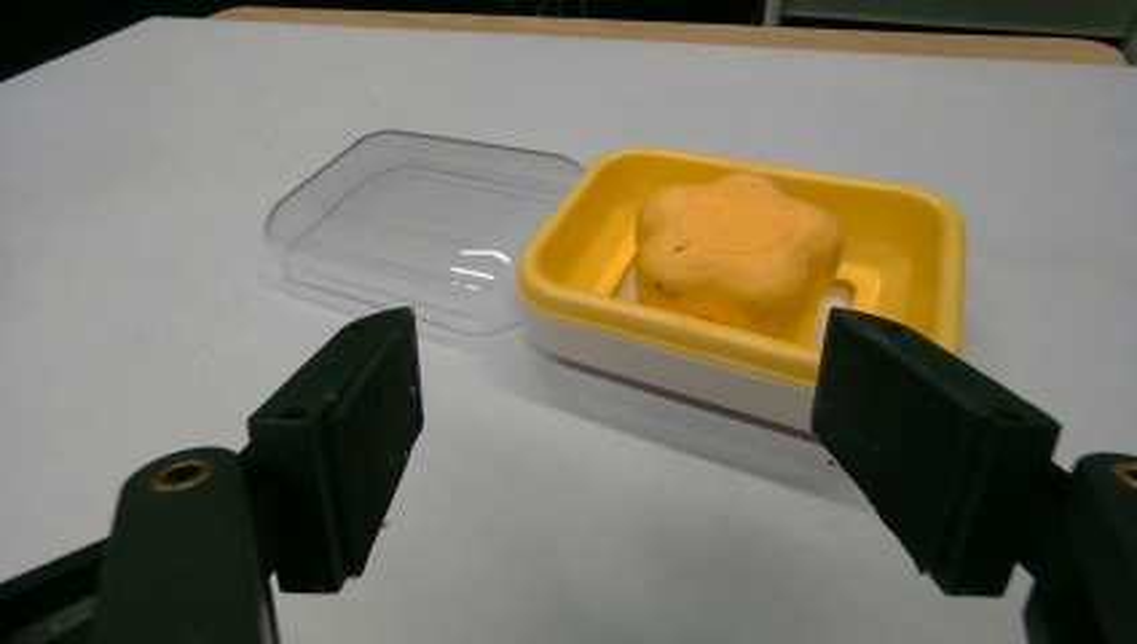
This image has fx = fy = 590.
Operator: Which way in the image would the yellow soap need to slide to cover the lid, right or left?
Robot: left
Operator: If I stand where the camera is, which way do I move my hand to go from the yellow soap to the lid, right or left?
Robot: left
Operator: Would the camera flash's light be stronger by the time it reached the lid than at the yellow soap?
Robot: no
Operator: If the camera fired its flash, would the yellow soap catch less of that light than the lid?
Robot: no
